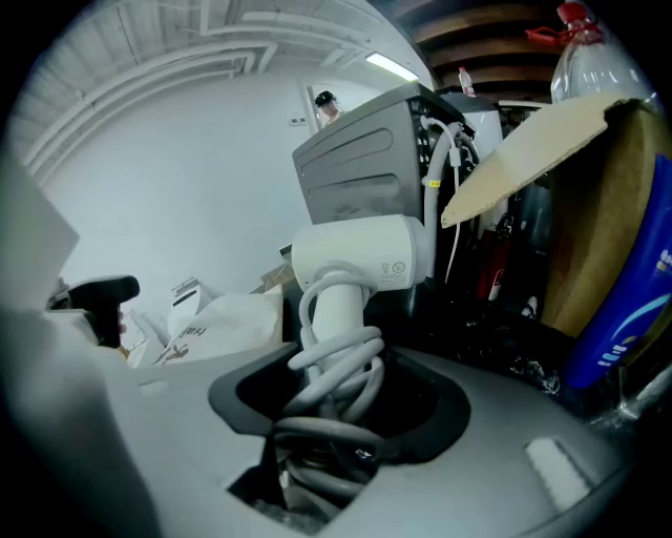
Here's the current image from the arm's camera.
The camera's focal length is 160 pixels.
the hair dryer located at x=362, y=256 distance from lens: 0.112 m.
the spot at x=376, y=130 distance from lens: 0.258 m.
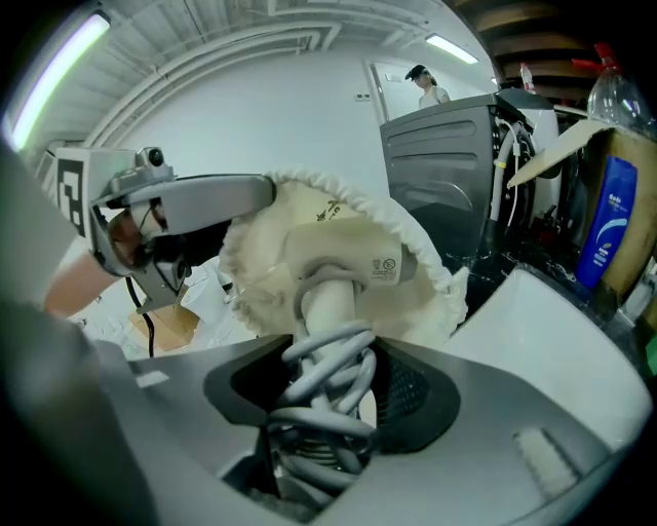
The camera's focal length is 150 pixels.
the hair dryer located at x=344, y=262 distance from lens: 0.110 m.
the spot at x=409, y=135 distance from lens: 0.459 m.
